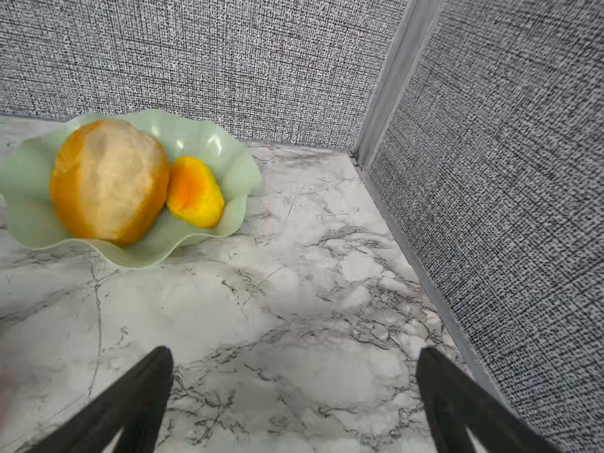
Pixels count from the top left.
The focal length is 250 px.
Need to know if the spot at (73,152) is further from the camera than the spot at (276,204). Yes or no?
no

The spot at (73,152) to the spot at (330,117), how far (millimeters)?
about 400 millimetres

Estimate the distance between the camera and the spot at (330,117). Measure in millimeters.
about 489 millimetres

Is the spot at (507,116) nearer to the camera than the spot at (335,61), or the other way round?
the spot at (507,116)

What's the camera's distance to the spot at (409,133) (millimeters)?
about 441 millimetres

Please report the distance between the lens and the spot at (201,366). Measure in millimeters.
about 205 millimetres

